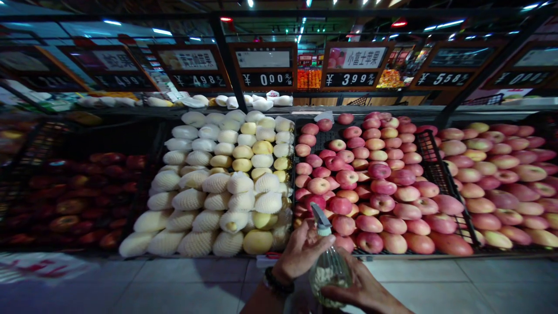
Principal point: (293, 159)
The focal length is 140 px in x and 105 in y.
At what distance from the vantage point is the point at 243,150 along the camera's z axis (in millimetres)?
574

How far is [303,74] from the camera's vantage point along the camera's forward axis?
269.2 cm

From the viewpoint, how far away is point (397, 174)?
0.502m

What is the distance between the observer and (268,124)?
2.031ft

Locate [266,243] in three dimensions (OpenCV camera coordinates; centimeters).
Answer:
(-8.2, 33.3, 41.3)

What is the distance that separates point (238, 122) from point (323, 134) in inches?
16.38

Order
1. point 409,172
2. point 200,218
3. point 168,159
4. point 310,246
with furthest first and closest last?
1. point 168,159
2. point 409,172
3. point 200,218
4. point 310,246

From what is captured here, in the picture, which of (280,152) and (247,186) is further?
(280,152)

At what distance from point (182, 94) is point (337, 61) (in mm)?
6884

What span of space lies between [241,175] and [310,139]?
1.105ft

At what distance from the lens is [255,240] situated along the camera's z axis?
406 millimetres

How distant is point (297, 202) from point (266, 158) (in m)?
0.259

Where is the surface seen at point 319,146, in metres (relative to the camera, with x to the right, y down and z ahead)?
(0.125, -0.081, 0.660)

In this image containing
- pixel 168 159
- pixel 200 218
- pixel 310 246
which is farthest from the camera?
pixel 168 159

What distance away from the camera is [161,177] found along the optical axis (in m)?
0.487

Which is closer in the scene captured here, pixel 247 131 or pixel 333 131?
pixel 247 131

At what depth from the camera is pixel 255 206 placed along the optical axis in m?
0.470

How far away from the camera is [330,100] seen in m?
2.784

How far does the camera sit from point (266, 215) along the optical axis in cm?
44.4

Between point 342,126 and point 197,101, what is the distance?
3.215 ft

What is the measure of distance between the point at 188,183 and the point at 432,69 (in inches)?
45.88

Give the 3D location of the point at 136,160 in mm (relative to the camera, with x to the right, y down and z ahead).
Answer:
(-677, 5, 595)

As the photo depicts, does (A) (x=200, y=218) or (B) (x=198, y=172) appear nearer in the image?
(A) (x=200, y=218)
